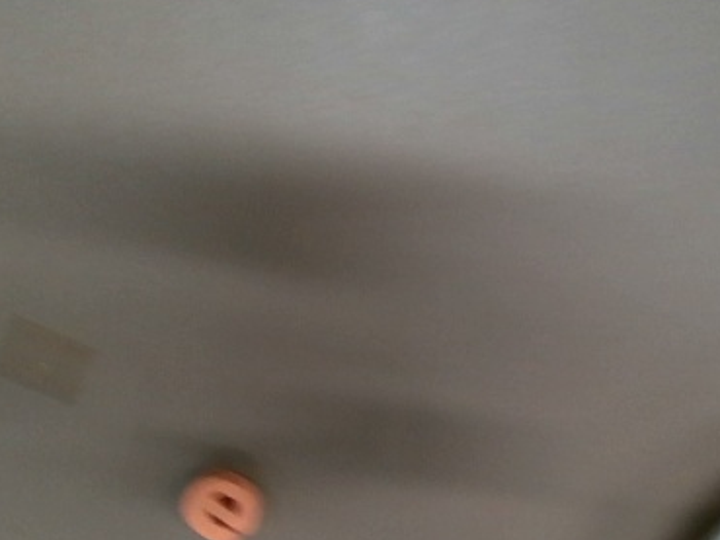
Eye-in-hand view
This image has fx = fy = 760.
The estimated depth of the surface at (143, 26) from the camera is 24 centimetres.
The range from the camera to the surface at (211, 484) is 27 centimetres.
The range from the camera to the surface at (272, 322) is 26 centimetres.
